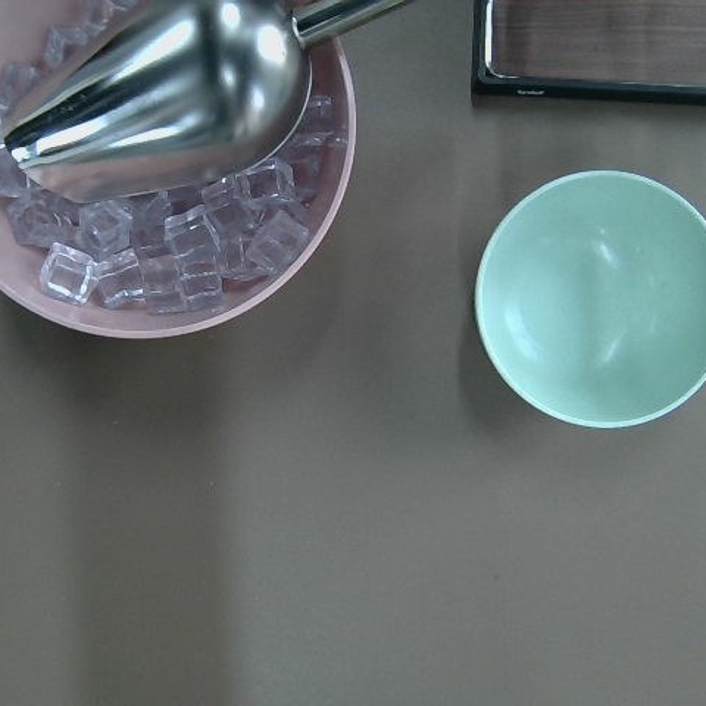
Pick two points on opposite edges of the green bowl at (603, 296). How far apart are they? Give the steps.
Physical size ≈ 13.4 cm
Edges: (604, 171), (604, 427)
Apparent size = 427 - 171 = 256 px
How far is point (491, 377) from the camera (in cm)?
40.6
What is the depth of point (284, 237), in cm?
34.2
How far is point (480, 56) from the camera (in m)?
0.400
